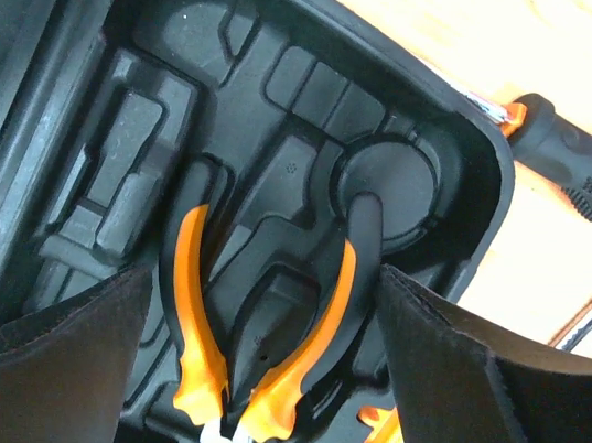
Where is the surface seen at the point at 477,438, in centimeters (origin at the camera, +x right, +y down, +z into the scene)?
(3.2, 3.8, 7.6)

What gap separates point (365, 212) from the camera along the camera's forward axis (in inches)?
5.77

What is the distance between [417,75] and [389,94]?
16 mm

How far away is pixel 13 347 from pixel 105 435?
49 millimetres

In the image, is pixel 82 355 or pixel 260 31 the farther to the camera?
pixel 260 31

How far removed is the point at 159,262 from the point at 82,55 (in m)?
0.068

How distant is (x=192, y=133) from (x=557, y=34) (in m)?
0.142

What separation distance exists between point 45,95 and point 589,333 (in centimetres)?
24.1

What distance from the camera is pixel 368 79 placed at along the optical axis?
0.141 meters

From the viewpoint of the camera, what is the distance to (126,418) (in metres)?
0.170

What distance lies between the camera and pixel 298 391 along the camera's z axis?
148mm

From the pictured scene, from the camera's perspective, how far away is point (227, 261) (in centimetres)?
15.6

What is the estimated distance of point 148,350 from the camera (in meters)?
0.168

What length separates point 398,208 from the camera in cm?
15.4

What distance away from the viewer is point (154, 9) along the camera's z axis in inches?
5.18

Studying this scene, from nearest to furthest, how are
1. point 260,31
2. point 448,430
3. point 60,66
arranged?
point 448,430 → point 60,66 → point 260,31

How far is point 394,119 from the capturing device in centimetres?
15.4

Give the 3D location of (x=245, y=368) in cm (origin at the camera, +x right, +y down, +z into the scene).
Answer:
(-1.9, 5.5, 16.0)

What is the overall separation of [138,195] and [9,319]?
70 mm

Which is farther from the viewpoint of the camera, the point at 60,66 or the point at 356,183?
the point at 356,183

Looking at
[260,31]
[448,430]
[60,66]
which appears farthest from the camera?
[260,31]

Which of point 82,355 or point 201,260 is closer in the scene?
point 82,355

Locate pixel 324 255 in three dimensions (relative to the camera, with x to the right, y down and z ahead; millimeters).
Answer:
(11, 13, 163)
